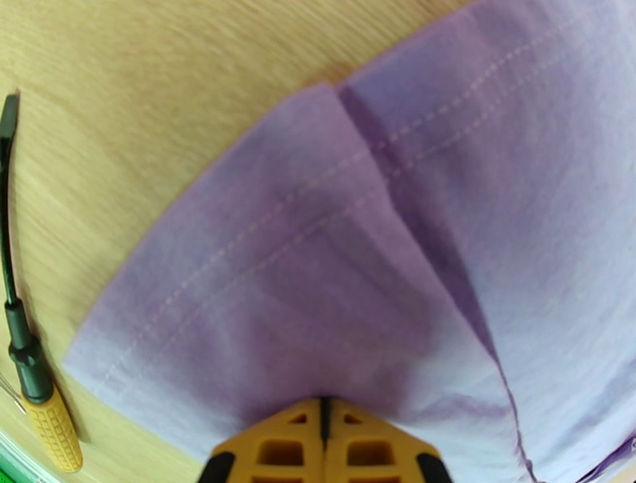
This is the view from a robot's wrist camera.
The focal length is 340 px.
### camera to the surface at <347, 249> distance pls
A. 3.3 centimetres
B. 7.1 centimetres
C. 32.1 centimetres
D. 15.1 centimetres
B

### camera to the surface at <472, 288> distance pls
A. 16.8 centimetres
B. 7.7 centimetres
B

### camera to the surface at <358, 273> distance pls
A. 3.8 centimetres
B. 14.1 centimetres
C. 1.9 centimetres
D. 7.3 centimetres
D

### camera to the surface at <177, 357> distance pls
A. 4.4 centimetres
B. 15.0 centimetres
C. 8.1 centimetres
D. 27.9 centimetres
C

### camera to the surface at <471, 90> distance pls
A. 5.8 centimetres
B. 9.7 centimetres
A

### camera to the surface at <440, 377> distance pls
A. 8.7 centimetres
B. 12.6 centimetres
A

